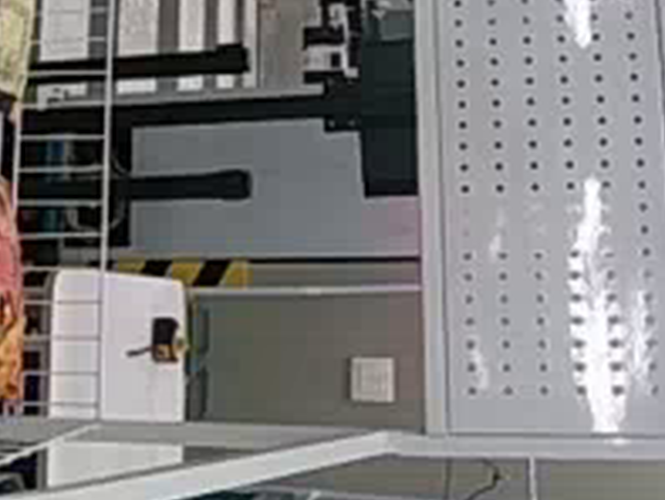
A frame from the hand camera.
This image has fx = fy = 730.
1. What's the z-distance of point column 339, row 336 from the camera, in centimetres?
The camera is 211.7 centimetres from point column 339, row 336.
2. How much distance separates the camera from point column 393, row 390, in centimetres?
Approximately 207.9 centimetres.
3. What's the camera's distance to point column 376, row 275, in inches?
Depth: 86.4 inches.
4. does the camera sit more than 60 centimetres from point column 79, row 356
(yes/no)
Yes.
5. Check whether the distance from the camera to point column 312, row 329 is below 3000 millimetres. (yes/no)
Yes.
